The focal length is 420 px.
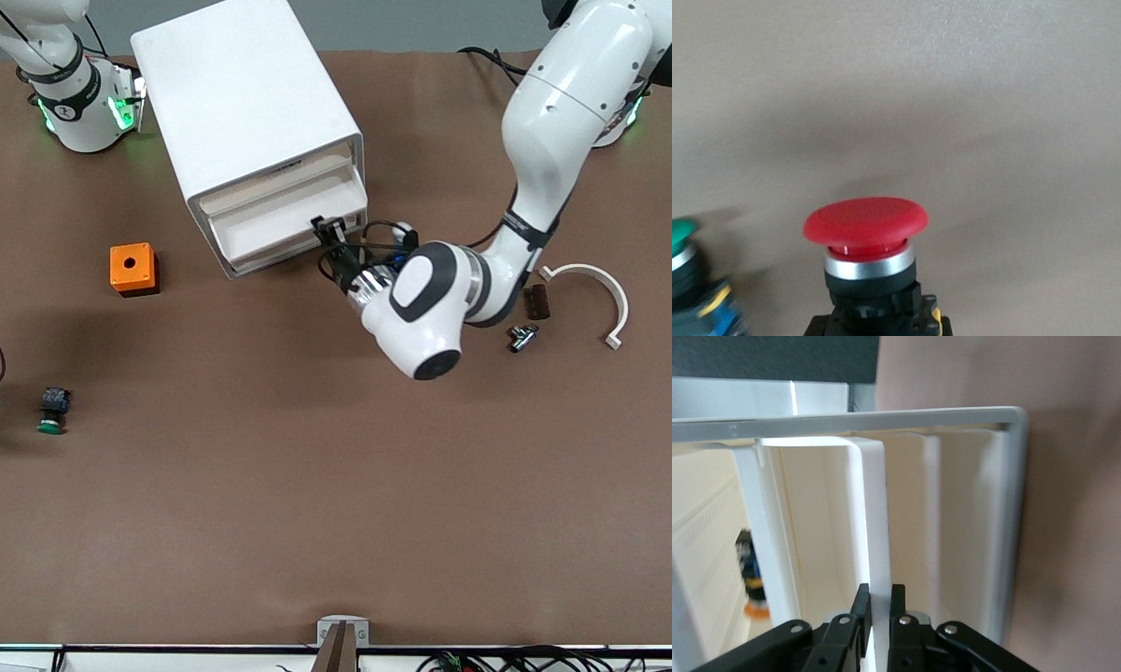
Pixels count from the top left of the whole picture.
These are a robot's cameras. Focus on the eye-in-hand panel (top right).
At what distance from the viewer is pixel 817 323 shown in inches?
5.89

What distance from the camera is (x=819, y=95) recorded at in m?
0.204

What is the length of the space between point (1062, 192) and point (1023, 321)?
77 mm

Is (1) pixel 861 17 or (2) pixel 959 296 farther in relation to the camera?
(2) pixel 959 296

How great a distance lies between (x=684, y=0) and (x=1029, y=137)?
176 mm

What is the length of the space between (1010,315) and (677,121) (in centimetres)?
20.3

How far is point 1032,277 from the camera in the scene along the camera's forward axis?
22.0 cm

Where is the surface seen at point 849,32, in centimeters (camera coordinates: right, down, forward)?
(-2.2, -6.3, 19.7)

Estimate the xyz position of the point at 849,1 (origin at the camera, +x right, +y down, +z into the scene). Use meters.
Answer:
(-0.021, -0.077, 0.194)

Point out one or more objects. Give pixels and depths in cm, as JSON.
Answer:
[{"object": "red button", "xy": [867, 239], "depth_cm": 12.4}]

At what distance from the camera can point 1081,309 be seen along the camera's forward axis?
0.730ft

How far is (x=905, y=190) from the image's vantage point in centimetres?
21.2

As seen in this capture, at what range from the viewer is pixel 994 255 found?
218 millimetres

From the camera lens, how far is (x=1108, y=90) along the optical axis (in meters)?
0.198

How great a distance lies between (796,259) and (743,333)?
0.177 ft

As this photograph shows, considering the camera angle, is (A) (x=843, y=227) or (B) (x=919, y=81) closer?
(A) (x=843, y=227)

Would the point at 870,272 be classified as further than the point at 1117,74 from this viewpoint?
No

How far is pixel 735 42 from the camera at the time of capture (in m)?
0.200
